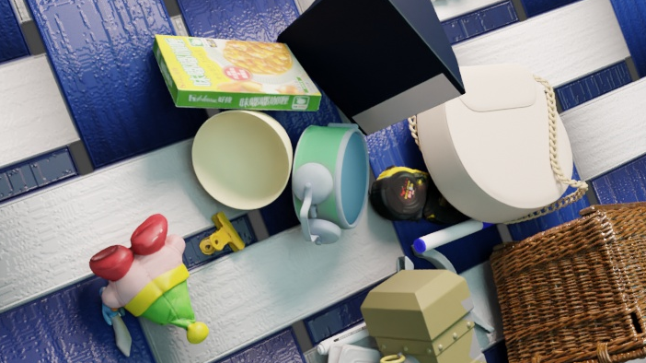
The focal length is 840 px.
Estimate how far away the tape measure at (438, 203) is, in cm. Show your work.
Edge pixels: (428, 180), (465, 220)
Physical span ≈ 7.2 cm
Span in the image = √((465 - 428)² + (220 - 180)²) = 54 px
Distance = focal length × physical span / span in the image = 840 × 7.2 / 54 = 112.0 cm
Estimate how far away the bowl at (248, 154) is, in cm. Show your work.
Edge pixels: (191, 160), (292, 160)
Physical span ≈ 11.9 cm
Span in the image = 292 - 191 = 101 px
Distance = focal length × physical span / span in the image = 840 × 11.9 / 101 = 99.0 cm
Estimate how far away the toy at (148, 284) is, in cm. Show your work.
Edge pixels: (155, 213), (191, 343)
Physical span ≈ 14.7 cm
Span in the image = √((191 - 155)² + (343 - 213)²) = 135 px
Distance = focal length × physical span / span in the image = 840 × 14.7 / 135 = 91.5 cm
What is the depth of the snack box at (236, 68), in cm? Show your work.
Edge pixels: (160, 71), (311, 78)
Physical span ≈ 17.6 cm
Span in the image = √((311 - 160)² + (78 - 71)²) = 151 px
Distance = focal length × physical span / span in the image = 840 × 17.6 / 151 = 97.9 cm
